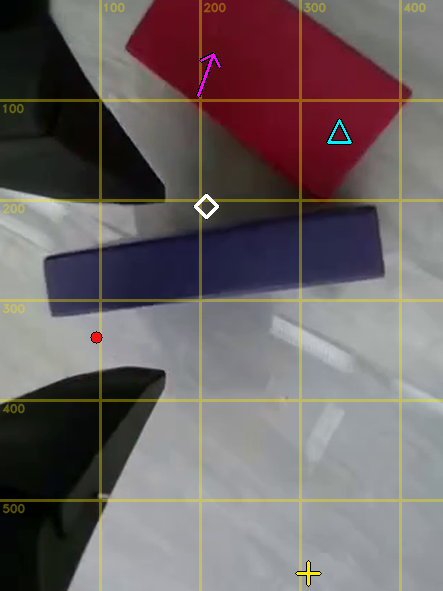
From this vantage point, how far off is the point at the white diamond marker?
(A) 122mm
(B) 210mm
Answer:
(A)
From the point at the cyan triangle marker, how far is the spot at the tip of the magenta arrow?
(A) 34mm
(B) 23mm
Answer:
(A)
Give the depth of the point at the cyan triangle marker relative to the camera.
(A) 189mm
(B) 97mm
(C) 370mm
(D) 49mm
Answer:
(B)
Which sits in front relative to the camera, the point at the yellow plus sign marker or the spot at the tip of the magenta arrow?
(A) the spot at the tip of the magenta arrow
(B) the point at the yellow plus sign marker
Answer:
(A)
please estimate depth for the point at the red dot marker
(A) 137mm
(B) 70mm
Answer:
(A)
